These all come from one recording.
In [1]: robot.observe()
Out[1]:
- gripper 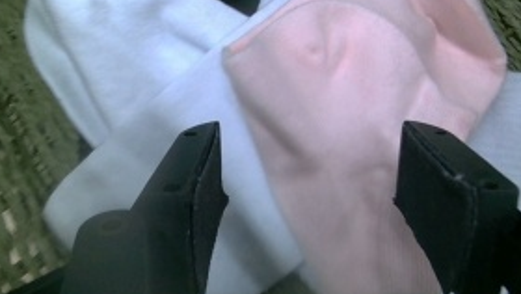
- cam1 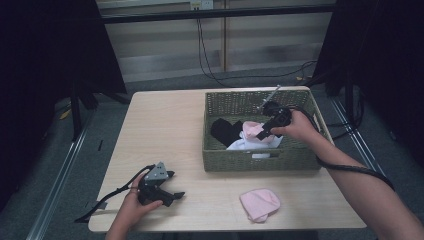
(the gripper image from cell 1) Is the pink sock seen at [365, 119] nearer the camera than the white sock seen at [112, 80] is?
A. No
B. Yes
B

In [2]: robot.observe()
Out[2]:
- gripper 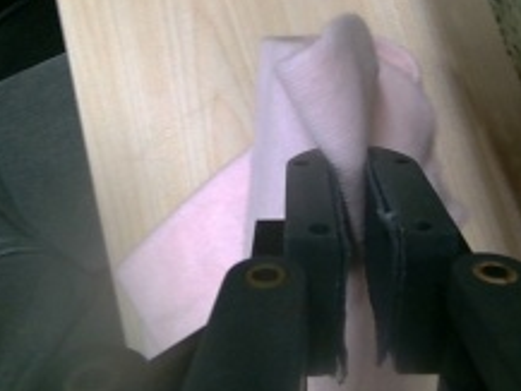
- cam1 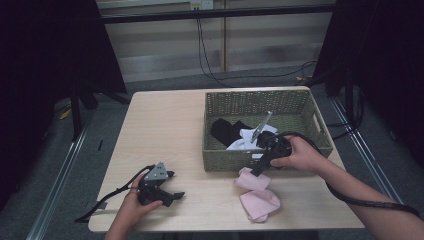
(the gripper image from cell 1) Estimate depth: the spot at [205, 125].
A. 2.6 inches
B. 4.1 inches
B

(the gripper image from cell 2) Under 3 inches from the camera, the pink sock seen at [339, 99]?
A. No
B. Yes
A

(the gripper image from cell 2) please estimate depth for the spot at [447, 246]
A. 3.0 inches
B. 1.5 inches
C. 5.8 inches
A

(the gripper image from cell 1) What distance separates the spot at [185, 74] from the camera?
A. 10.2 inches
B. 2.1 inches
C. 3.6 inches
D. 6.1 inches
D

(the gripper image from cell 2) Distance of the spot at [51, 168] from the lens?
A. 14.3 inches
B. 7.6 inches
A

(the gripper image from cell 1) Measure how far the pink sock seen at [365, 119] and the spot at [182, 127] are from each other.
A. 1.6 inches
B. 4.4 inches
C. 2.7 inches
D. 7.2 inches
C

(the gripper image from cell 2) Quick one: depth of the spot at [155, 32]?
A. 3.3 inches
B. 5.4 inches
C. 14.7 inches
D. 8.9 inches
D

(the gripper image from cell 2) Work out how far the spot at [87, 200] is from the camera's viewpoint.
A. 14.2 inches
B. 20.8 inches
A

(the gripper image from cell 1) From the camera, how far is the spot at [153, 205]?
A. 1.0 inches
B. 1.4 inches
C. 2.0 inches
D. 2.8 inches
D

